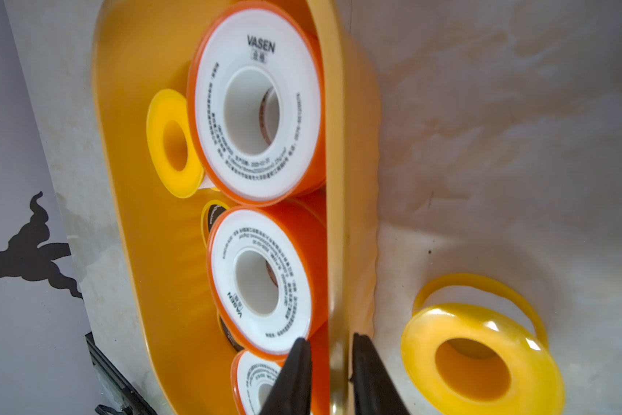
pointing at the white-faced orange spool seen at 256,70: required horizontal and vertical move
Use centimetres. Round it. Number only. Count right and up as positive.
[-3, 9]
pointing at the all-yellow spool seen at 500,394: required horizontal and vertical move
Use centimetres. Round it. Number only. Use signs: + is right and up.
[7, -2]
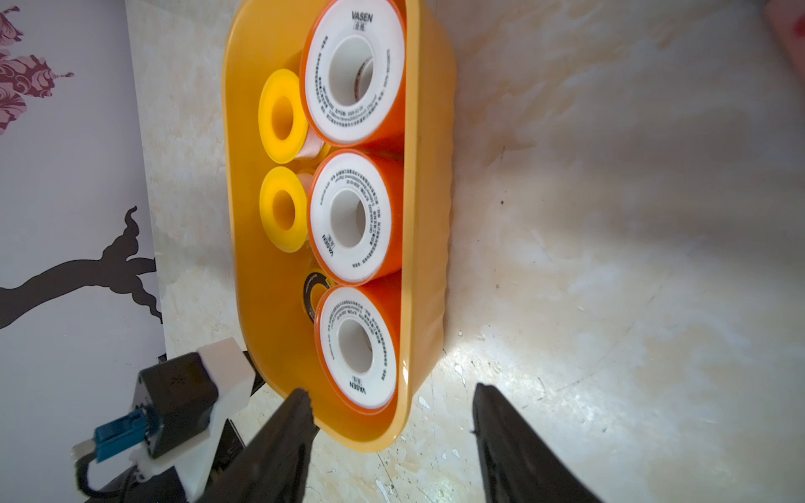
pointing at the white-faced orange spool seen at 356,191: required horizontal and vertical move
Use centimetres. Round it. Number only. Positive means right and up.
[-2, 4]
